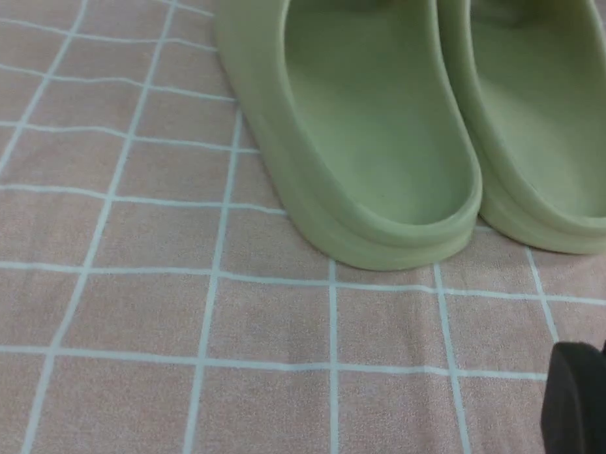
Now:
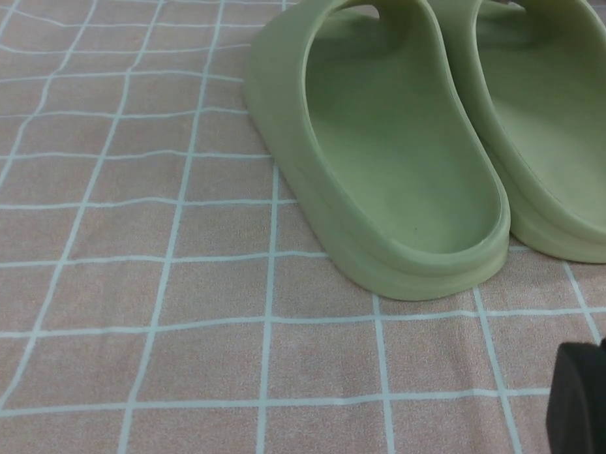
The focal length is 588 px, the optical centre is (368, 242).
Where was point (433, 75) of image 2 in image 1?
[417, 38]
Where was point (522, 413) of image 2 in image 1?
[471, 394]
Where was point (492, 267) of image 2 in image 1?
[456, 245]
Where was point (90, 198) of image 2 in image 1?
[30, 119]
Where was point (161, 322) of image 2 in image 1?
[96, 264]
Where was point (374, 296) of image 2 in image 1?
[331, 261]
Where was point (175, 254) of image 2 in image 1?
[118, 192]
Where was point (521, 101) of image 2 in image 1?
[502, 79]
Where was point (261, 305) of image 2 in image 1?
[209, 257]
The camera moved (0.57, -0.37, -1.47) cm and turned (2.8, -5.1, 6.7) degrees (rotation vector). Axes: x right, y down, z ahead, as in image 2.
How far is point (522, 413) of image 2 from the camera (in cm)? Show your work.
In image 1: (471, 394)
Lens distortion: small
Without the rotation = (471, 394) rotated by (-2.8, 5.1, -6.7) degrees = (547, 412)
Parallax in x = 547 - 522 = 25 px
Pixels from centre = 547 - 368 = 179 px
Depth = (focal length * move right - pixels from centre * move ahead) / parallax = (588 * 0.57 - 179 * (-1.47)) / 25 = (335.16 - (-263.13)) / 25 = 598.29 / 25 = 23.9 cm
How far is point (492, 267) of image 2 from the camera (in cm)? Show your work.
In image 1: (456, 245)
Lens distortion: small
Without the rotation = (456, 245) rotated by (-2.8, 5.1, -6.7) degrees = (512, 260)
Parallax in x = 512 - 492 = 20 px
Pixels from centre = 512 - 368 = 144 px
Depth = (focal length * move right - pixels from centre * move ahead) / parallax = (588 * 0.57 - 144 * (-1.47)) / 20 = (335.16 - (-211.68)) / 20 = 546.84 / 20 = 27.3 cm
